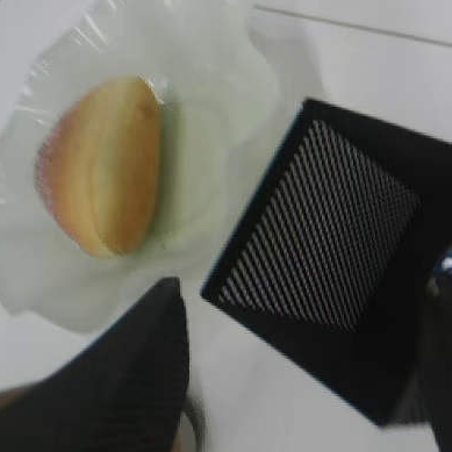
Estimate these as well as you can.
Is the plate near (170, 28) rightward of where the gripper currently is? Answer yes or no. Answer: no
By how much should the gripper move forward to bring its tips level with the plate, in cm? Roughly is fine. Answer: 27 cm
